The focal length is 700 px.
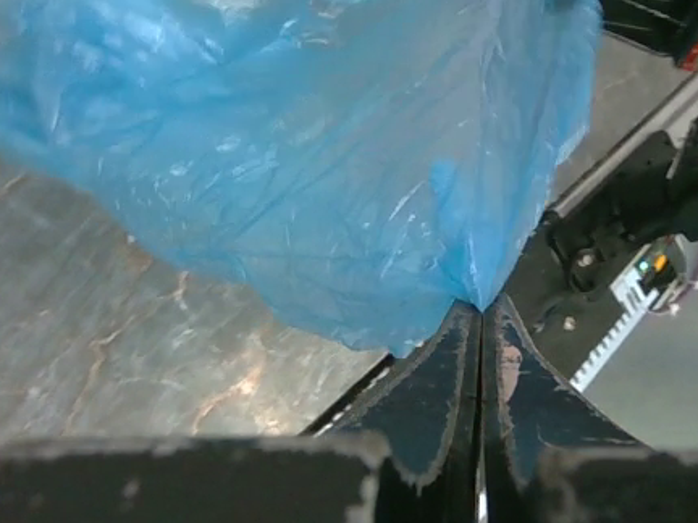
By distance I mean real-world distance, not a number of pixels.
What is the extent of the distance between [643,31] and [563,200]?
0.23 meters

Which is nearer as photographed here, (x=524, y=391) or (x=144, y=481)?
(x=144, y=481)

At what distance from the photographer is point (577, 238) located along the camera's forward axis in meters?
0.55

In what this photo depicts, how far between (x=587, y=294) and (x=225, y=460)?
1.821ft

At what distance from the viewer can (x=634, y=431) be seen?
22.16 inches

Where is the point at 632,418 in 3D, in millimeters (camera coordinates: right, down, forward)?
(239, 134, 563)

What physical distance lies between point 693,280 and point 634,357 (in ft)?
0.39

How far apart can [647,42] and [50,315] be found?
34.2 cm

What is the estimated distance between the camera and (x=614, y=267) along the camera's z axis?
0.57 metres

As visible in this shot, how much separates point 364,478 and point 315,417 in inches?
16.46

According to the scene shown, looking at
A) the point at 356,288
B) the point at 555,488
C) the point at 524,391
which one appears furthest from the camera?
the point at 356,288

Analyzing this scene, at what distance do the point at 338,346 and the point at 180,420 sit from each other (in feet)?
0.33

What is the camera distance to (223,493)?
34 millimetres

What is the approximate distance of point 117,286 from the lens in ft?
1.32

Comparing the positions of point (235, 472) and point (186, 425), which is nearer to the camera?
point (235, 472)

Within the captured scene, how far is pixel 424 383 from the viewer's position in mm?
95

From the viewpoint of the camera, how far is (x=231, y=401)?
0.42 metres

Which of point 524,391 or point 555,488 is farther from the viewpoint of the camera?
point 524,391

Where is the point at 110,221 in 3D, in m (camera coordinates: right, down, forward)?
(-0.124, -0.022, 0.407)

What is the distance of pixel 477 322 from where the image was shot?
4.77 inches

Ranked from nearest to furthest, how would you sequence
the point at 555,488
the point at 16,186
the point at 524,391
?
the point at 555,488 → the point at 524,391 → the point at 16,186

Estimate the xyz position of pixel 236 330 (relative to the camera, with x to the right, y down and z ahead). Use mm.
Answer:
(-62, 39, 429)

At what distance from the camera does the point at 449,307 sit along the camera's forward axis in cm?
14.0
